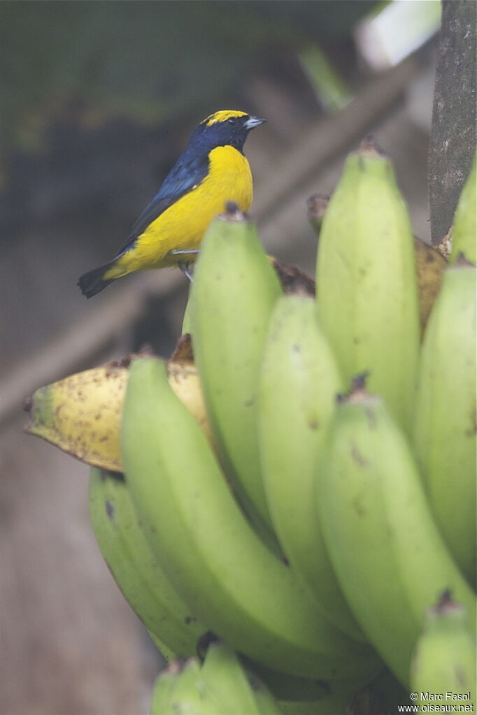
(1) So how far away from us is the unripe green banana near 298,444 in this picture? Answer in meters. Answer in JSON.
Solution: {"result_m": 0.631}
